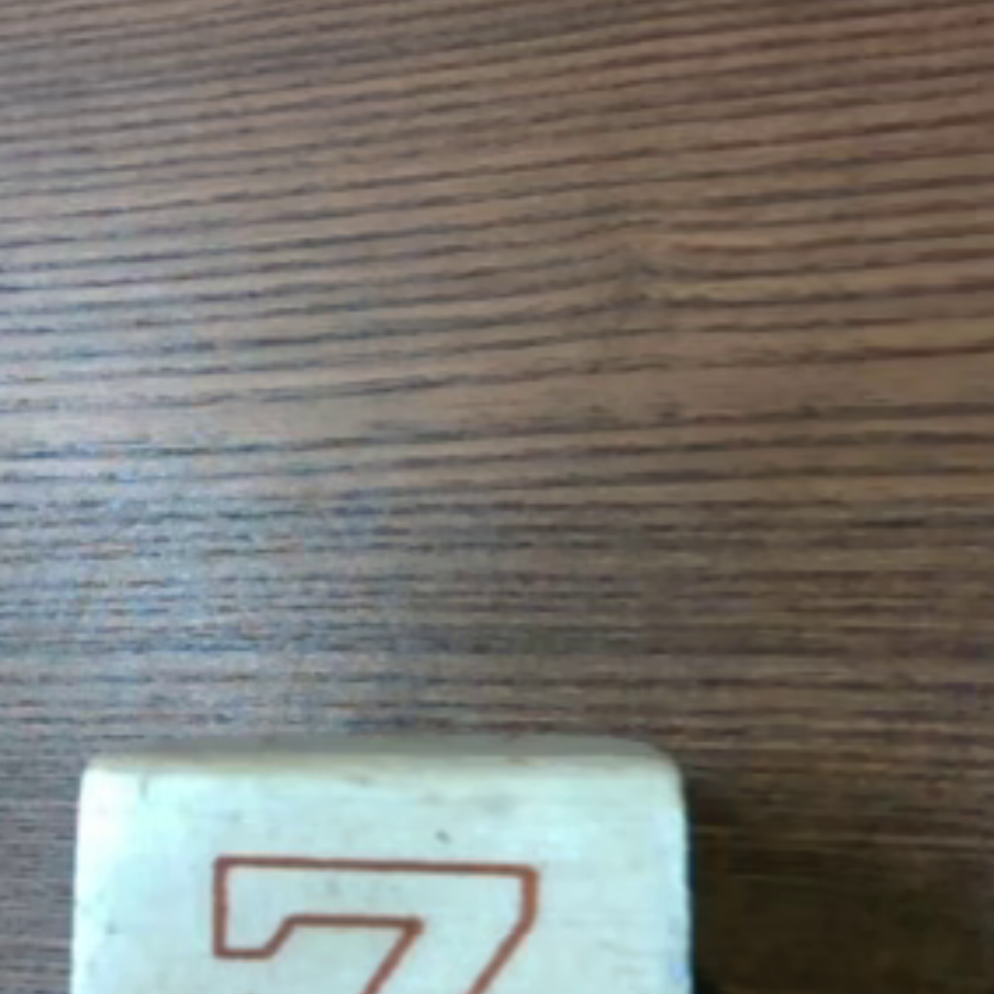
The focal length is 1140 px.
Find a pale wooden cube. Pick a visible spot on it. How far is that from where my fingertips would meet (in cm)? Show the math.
Where the fingertips would meet: pixel (403, 970), depth: about 9.5 cm
Pale wooden cube: pixel (383, 911), depth: about 6.4 cm
Forward = object depth - fingertip depth = 6.4 - 9.5 = -3.1 cm
Right of the fingertips: about -0.1 cm
Down from the fingertips: about -1.5 cm
Straight-line distance = sqrt(forward^2 + right^2 + down^2) = sqrt((-3.1)^2 + (-0.1)^2 + (-1.5)^2) = 3.4 cm
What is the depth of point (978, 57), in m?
0.12
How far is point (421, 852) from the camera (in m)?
0.06
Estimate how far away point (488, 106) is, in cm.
12.8
